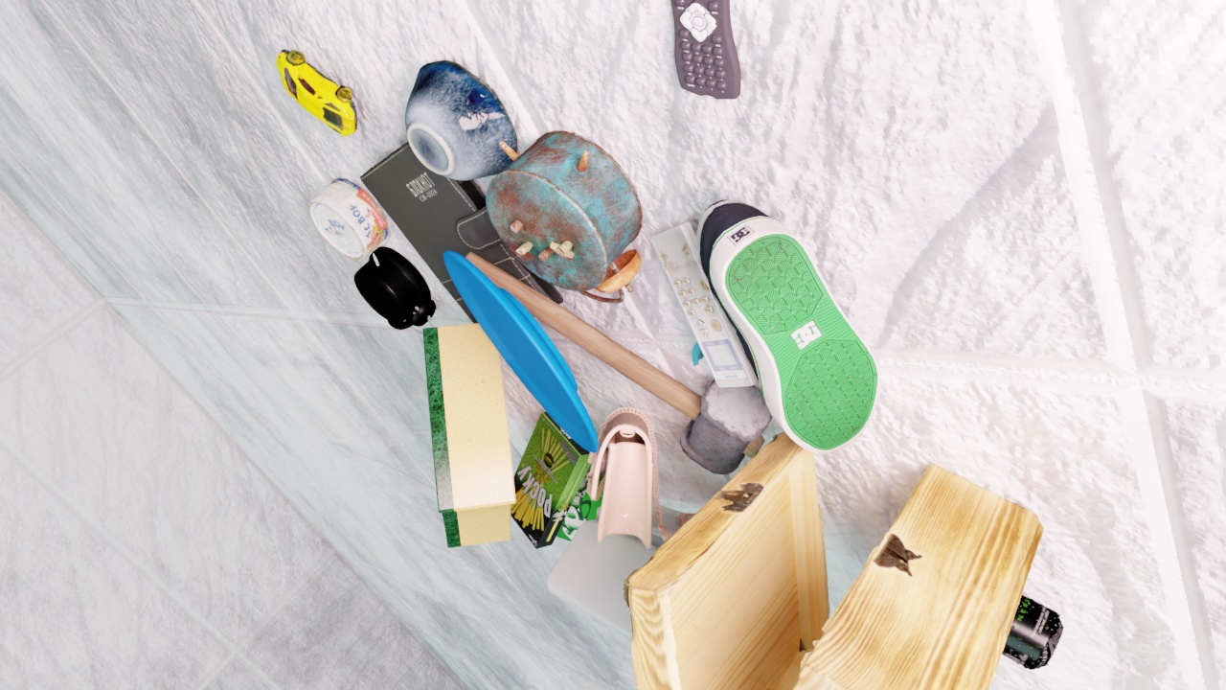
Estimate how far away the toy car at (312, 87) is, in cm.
85.5
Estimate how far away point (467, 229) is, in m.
0.870
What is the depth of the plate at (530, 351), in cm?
79.6
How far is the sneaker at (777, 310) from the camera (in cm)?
64.3
